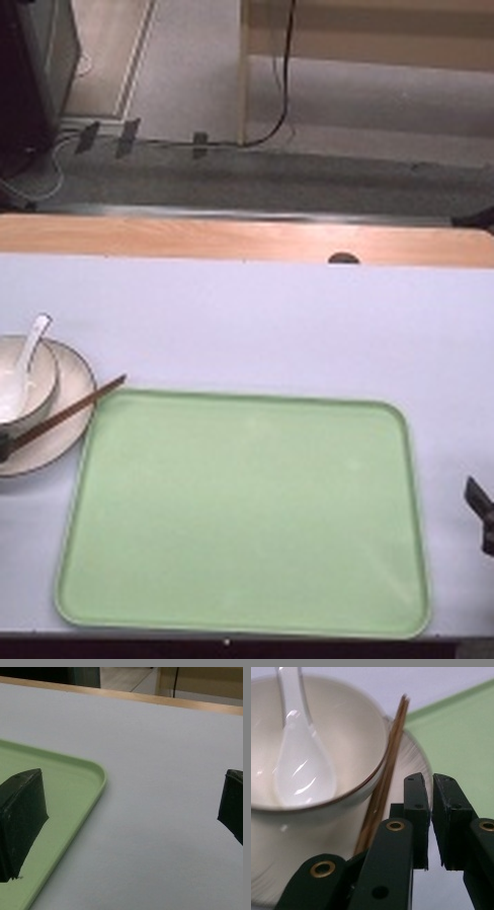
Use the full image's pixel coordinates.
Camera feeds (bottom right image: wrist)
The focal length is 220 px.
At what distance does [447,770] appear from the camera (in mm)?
227

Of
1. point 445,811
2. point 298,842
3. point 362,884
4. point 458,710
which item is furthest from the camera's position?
point 458,710

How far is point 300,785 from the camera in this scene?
0.171m

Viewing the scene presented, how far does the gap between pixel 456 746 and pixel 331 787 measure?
0.507 feet

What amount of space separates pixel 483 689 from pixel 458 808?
0.307 m

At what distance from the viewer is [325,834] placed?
0.608 feet

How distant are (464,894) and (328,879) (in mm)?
150

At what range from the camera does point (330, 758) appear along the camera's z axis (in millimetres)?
185

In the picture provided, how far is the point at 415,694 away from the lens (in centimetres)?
29.5

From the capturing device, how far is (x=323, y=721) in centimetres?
18.8

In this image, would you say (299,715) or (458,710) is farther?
(458,710)

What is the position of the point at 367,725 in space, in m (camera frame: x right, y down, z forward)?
(-0.003, -0.048, 0.169)

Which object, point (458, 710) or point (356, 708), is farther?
point (458, 710)

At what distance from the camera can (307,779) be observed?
6.81 inches

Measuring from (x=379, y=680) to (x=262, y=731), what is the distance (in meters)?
0.192

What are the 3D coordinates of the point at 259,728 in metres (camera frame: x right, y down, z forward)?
(-0.082, -0.045, 0.177)

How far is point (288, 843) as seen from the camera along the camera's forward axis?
180 millimetres
